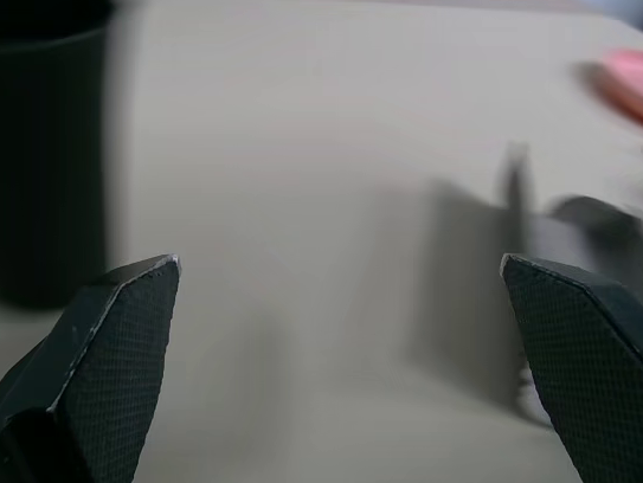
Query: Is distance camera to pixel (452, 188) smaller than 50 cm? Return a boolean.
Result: True
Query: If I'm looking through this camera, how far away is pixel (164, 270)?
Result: That's 9.4 cm.
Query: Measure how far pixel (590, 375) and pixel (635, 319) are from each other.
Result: I'd say 1.1 cm.
